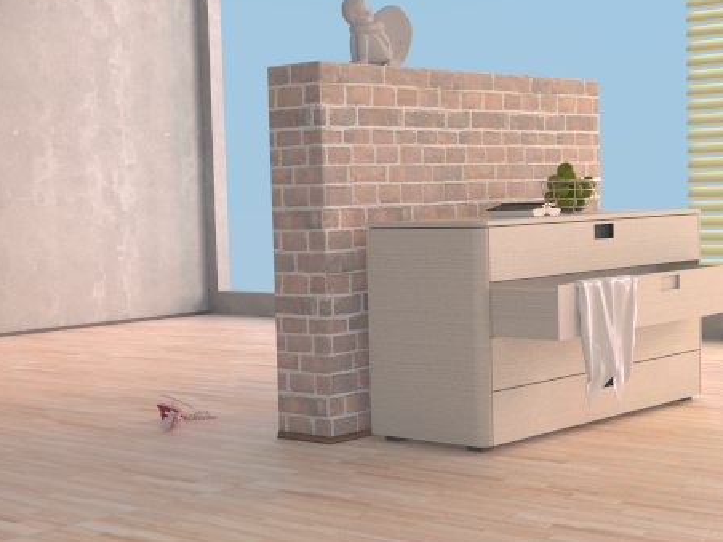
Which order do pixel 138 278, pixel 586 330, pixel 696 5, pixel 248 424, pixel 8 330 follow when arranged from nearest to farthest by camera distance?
pixel 586 330 < pixel 248 424 < pixel 696 5 < pixel 8 330 < pixel 138 278

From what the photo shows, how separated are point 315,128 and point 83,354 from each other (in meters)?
2.89

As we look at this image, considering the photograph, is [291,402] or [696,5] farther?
[696,5]

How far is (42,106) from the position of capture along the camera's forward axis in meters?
7.59

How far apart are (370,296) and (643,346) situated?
36.0 inches

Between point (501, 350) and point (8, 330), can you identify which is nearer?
point (501, 350)

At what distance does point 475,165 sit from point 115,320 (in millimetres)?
4011

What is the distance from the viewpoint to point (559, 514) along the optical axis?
3021 millimetres

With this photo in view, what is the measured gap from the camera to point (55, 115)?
25.1ft

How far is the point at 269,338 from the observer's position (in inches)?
273

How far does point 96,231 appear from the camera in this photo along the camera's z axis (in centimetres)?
787

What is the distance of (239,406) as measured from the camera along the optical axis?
15.4 ft

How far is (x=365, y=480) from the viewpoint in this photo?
3.43 metres

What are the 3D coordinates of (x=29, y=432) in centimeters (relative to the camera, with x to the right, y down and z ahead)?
(-101, 49, 427)

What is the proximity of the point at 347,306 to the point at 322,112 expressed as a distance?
21.4 inches

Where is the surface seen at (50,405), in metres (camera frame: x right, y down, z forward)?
(-1.07, 0.46, 4.83)

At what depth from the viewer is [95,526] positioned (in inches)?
118

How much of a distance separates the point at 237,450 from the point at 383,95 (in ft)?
3.59

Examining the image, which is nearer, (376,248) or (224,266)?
(376,248)

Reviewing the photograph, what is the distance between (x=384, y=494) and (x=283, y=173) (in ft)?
3.64

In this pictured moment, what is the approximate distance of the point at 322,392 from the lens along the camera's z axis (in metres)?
3.94

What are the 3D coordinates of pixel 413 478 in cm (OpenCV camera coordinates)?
(13, 50, 343)

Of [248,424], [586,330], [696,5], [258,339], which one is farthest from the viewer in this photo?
[258,339]
